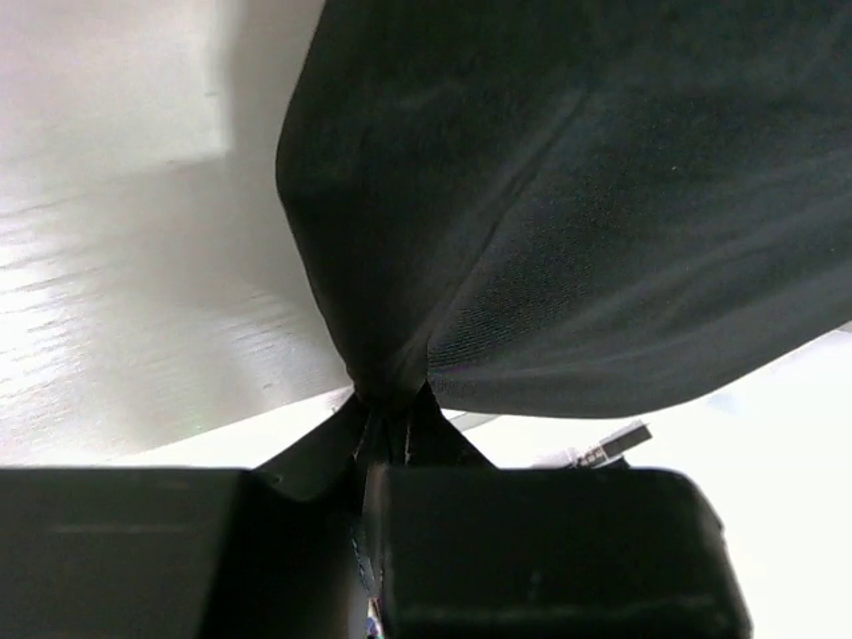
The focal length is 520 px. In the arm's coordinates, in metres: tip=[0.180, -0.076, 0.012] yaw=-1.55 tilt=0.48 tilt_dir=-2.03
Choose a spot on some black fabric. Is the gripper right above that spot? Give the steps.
Black fabric: at (573, 200)
Where the gripper would land: (390, 369)
Error right in the image ~ 0.041 m
Error up in the image ~ 0.057 m
Image right, in the arm's axes = (cos(yaw), sin(yaw)) = (cos(-1.55), sin(-1.55)) = (0.021, -1.000)
Image up, in the arm's axes = (-sin(yaw), cos(yaw)) = (1.000, 0.021)
Move = error right * image right + error up * image up = 0.041 * (0.021, -1.000) + 0.057 * (1.000, 0.021) = (0.058, -0.040) m
New position = tip + move = (0.180, -0.076) + (0.058, -0.040) = (0.238, -0.116) m
Length of the move = sqrt(0.058**2 + (-0.040)**2) = 0.070 m
Lined up (within 0.02 m)? 0.070 >= 0.02, so no
